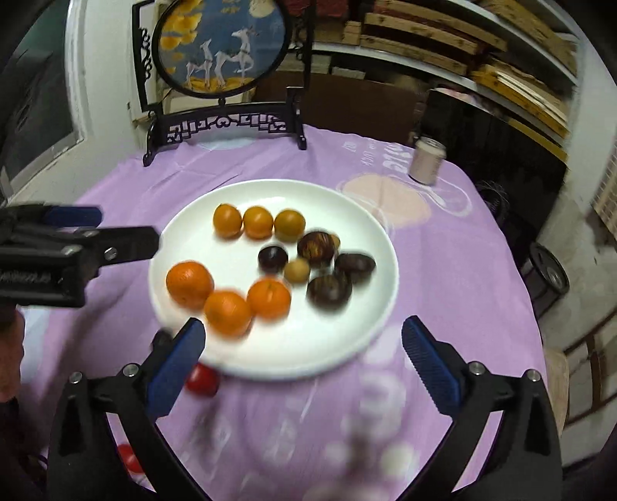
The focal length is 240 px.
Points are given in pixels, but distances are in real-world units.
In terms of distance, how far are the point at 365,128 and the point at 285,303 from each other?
3.624 feet

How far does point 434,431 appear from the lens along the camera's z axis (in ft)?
0.452

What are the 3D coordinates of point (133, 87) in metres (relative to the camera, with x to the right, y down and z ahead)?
(-1.011, -0.966, 0.851)

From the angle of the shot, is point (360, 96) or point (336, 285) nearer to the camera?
point (336, 285)

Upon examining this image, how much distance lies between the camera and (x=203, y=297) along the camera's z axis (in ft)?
0.623

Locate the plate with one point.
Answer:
(378, 320)

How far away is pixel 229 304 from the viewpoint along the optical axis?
174 mm

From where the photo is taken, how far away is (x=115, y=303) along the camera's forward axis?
0.198 meters

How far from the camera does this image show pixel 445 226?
13.13 inches

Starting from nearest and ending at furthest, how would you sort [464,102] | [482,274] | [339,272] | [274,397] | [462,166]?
1. [274,397]
2. [339,272]
3. [482,274]
4. [464,102]
5. [462,166]

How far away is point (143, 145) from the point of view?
1.156 metres

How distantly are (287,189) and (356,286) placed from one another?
167 mm

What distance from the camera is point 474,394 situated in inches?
1.99

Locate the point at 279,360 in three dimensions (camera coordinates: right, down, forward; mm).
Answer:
(-21, 87, 175)

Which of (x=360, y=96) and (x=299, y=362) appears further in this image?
(x=360, y=96)

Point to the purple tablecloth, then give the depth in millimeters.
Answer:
[462,269], 268 millimeters

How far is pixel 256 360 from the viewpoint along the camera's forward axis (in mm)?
174

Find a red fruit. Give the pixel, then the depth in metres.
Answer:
(203, 379), 0.148 metres

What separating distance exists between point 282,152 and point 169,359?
0.485 meters

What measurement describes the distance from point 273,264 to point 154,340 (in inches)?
5.39
